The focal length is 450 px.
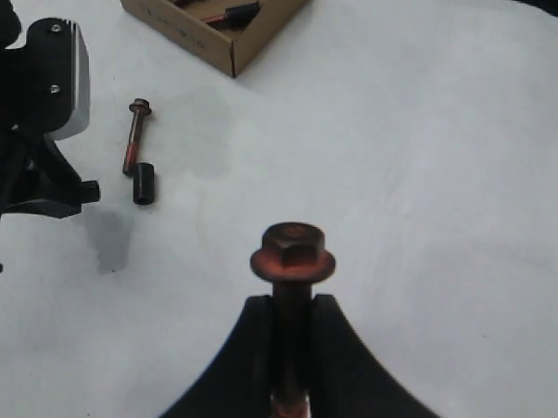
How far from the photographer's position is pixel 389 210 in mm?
421

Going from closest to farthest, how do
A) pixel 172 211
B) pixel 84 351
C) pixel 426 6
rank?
pixel 84 351
pixel 172 211
pixel 426 6

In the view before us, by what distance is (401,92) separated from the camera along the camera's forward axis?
0.470 meters

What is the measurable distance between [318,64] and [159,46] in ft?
0.550

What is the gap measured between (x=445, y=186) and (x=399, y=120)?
0.082 m

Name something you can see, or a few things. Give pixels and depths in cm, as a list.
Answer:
- held bolt (292, 249): 9.8 cm
- loose sleeve (144, 183): 40.2 cm

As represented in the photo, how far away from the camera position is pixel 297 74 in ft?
1.553

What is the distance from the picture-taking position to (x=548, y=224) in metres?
0.422

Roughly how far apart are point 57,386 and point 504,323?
36.0 cm

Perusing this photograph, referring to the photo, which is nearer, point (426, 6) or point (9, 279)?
point (9, 279)

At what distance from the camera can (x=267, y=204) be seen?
41.9cm

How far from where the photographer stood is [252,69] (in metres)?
0.473

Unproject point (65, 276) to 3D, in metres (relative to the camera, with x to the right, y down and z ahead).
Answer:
(-0.177, 0.056, 0.388)

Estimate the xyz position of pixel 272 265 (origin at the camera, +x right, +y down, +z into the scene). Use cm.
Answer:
(-0.2, 1.2, 10.0)

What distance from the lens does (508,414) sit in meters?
0.362

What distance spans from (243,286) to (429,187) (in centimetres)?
19.8

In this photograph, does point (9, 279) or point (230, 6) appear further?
point (230, 6)

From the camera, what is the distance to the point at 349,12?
507 millimetres
